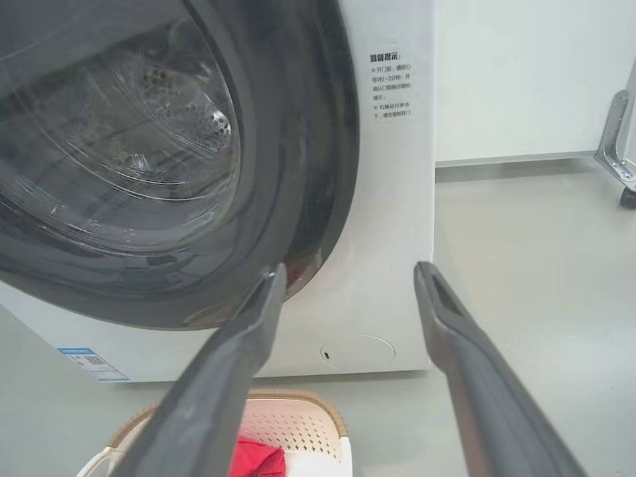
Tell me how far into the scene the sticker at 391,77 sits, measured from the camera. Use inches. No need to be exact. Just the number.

10

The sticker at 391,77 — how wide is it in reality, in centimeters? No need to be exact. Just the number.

3

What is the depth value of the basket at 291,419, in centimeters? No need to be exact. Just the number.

44

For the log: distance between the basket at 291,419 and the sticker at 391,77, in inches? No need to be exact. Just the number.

17

